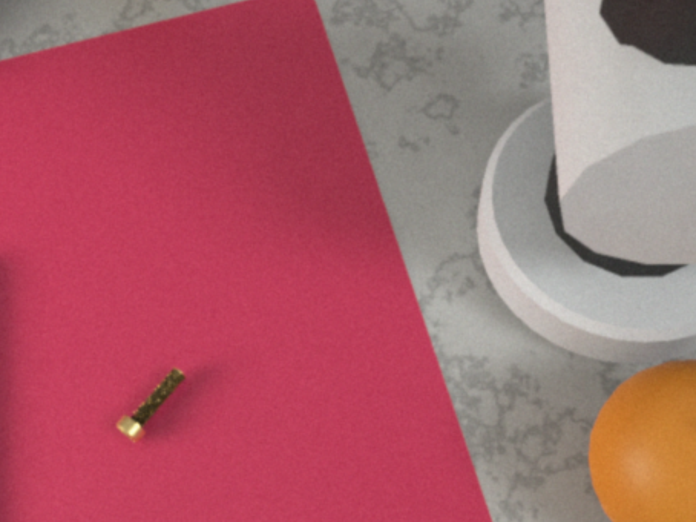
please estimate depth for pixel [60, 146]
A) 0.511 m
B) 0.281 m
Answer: A
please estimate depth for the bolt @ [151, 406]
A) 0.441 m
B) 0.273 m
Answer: A
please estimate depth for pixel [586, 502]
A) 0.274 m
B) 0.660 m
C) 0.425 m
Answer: C
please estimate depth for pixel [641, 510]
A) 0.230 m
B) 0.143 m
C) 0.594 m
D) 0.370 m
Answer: D
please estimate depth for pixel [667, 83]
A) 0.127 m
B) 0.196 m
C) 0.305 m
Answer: C
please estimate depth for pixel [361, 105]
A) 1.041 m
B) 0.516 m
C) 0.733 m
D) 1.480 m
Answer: B
